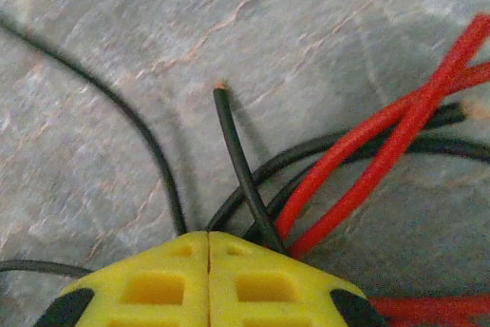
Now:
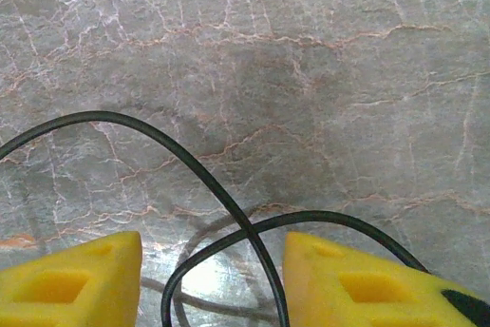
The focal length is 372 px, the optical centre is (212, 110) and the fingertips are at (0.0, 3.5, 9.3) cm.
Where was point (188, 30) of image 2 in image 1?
[62, 106]
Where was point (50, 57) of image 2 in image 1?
out of view
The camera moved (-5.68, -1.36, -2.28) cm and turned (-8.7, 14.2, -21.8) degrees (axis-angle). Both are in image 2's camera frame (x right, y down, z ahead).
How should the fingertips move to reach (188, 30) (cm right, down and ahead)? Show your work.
In image 1: (62, 106)
Lens distortion: small
With the camera's turn undone = (62, 106) rotated by (8.7, -14.2, 21.8) degrees = (-37, -40)
Shift in x = -37 − 188 = -225 px
Pixels from centre = -37 − 212 = -249 px
Depth = (focal length × move right − pixels from centre × move ahead) ÷ shift = (372 × (-5.68) − (-249) × (-2.28)) ÷ (-225) = (-2112.96 − 567.72) ÷ (-225) = -2680.68 ÷ (-225) = 11.9 cm
Right of the camera = (x − centre x) × depth ÷ focal length = (188 − 212) × 11.9 ÷ 372 = -0.8 cm
Down from the camera = (y − centre y) × depth ÷ focal length = (30 − 110) × 11.9 ÷ 372 = -2.6 cm
Offset = (right, down, depth) − fingertips = (-0.8, -2.6, 11.9) − (0.0, 3.5, 9.3) = (-0.8, -6.1, 2.6) cm
Would the fingertips close on that exact spot? no
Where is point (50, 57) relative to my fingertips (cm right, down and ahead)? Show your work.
In image 1: out of view, so can't triangulate
Depth ≈ 13.0 cm
Right of the camera = (x − centre x) × depth ÷ focal length = (50 − 212) × 13.0 ÷ 372 = -5.7 cm
Down from the camera = (y − centre y) × depth ÷ focal length = (57 − 110) × 13.0 ÷ 372 = -1.9 cm
Offset = (right, down, depth) − fingertips = (-5.7, -1.9, 13.0) − (0.0, 3.5, 9.3) = (-5.7, -5.4, 3.7) cm
Would the fingertips close on that exact spot? no
